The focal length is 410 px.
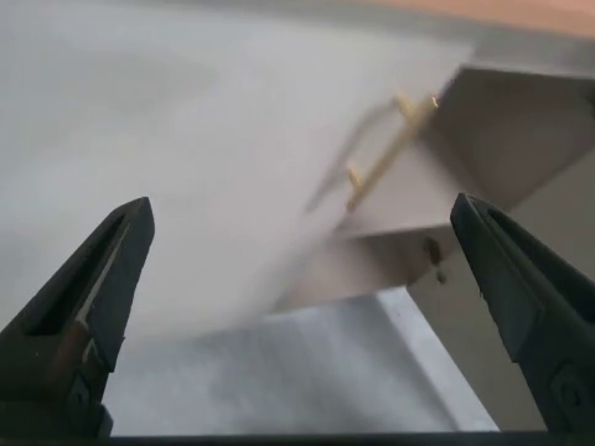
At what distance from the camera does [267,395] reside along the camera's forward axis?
0.82 meters

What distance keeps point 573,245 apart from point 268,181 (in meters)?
0.53

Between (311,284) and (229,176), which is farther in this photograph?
(311,284)

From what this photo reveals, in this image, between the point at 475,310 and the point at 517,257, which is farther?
the point at 475,310

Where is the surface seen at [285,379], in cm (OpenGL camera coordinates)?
(-2.6, -33.2, -85.2)

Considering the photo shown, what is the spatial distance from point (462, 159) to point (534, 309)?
2.613 feet

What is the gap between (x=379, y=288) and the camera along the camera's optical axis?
0.89m

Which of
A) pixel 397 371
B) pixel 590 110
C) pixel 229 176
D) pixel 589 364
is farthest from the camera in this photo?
pixel 397 371

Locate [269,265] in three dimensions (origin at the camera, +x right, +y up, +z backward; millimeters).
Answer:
(-40, -60, -571)

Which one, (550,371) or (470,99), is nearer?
(550,371)

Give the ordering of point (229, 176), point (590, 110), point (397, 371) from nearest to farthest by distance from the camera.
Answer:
point (229, 176)
point (590, 110)
point (397, 371)

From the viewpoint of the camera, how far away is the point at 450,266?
0.86 metres

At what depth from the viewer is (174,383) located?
766 millimetres

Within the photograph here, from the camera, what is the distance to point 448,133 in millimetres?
853

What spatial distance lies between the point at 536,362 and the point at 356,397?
2.876 feet

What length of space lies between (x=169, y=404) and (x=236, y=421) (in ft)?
0.44

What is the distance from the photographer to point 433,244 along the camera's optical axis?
91.5 cm

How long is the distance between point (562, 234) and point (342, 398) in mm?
534

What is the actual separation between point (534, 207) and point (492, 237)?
68.6 cm

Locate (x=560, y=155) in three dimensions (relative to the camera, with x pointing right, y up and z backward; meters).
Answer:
(0.417, 0.107, -0.663)

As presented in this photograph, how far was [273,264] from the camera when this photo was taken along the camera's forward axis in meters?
0.57

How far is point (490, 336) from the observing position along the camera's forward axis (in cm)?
80.6

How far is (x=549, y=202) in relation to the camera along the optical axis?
68.1 centimetres
